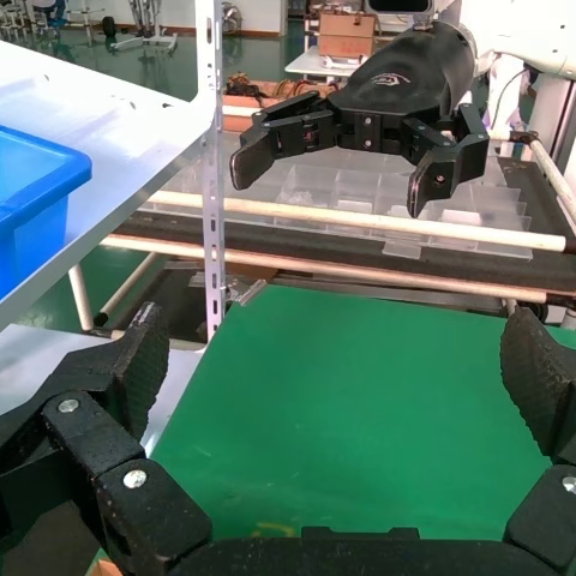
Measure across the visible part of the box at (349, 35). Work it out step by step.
True size: about 34.1 cm
Edges: (319, 34), (373, 36)
Size in pixels = sqrt((373 - 319)^2 + (36 - 34)^2) = 54 px
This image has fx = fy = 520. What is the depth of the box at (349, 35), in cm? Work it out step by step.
Depth = focal length * true size / size in pixels = 520 * 34.1 / 54 = 328.4 cm
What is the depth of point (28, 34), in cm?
496.8
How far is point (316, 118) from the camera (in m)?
0.33
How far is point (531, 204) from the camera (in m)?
1.11
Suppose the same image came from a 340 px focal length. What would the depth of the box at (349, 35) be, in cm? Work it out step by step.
Depth = focal length * true size / size in pixels = 340 * 34.1 / 54 = 214.7 cm
